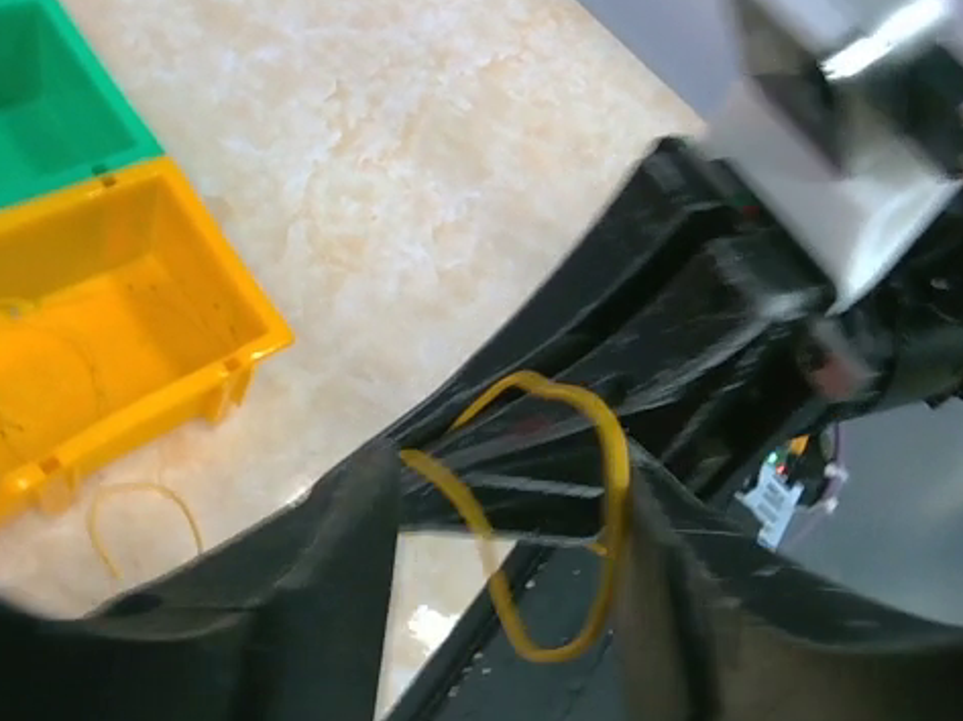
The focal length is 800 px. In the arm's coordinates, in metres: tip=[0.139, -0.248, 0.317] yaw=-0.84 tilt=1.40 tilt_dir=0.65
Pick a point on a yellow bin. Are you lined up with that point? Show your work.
Yellow bin: at (139, 292)
Going straight down, the gripper lands at: (263, 668)
Error right in the image: about -0.098 m
Error up in the image: about 0.194 m
Image right, in the arm's axes = (cos(yaw), sin(yaw)) = (cos(-0.84), sin(-0.84)) = (0.667, -0.745)
Image up, in the arm's axes = (-sin(yaw), cos(yaw)) = (0.745, 0.667)
Move = error right * image right + error up * image up = -0.098 * (0.667, -0.745) + 0.194 * (0.745, 0.667) = (0.079, 0.202) m
New position = tip + move = (0.139, -0.248) + (0.079, 0.202) = (0.218, -0.046) m
Length of the move = sqrt(0.079^2 + 0.202^2) = 0.217 m
Lined up (within 0.02 m)? 0.217 >= 0.02, so no
